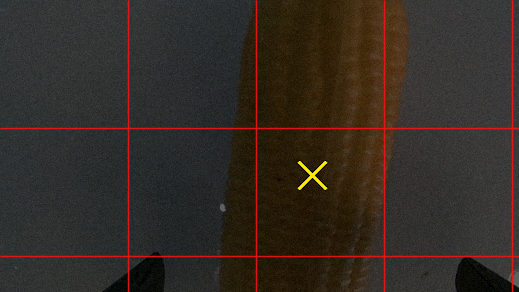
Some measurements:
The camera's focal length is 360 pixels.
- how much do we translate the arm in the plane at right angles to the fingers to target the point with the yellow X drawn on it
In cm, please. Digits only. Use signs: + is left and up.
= +0.0, +2.7
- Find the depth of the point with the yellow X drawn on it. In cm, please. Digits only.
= 9.1
